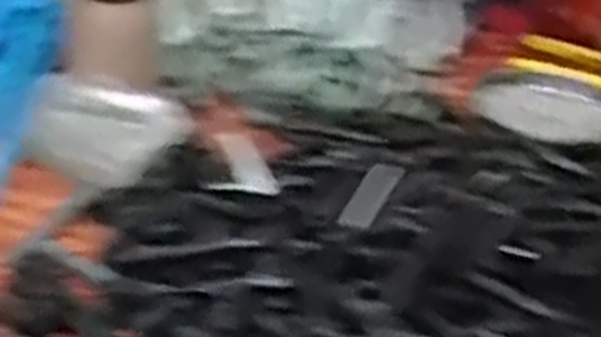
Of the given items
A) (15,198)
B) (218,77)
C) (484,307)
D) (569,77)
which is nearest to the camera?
(484,307)

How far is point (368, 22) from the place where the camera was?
114.2cm

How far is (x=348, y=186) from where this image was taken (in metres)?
0.81

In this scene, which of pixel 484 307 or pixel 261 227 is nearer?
pixel 484 307

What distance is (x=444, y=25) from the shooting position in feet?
3.84

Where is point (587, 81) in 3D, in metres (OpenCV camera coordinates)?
(0.278, -0.085, 1.091)

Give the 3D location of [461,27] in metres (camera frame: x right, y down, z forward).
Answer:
(0.167, -0.147, 1.172)

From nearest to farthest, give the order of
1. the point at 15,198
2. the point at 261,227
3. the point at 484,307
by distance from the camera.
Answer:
the point at 484,307, the point at 261,227, the point at 15,198

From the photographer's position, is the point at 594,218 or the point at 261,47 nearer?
the point at 594,218

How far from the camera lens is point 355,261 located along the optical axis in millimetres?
719

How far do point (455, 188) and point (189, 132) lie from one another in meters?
0.22

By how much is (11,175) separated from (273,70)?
26.1 centimetres

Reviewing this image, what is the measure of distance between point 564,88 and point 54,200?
1.636ft

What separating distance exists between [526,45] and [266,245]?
0.54 meters

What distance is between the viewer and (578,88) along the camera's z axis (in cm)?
107.5

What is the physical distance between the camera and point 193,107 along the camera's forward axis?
3.187 feet

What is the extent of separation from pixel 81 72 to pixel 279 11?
326 mm

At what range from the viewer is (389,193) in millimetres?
796

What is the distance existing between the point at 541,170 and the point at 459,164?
0.08 metres

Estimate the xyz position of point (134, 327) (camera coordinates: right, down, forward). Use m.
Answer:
(-0.104, 0.100, 0.705)

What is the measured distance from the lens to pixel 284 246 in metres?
0.73

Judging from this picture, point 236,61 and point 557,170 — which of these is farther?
point 236,61

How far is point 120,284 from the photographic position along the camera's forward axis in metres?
0.73
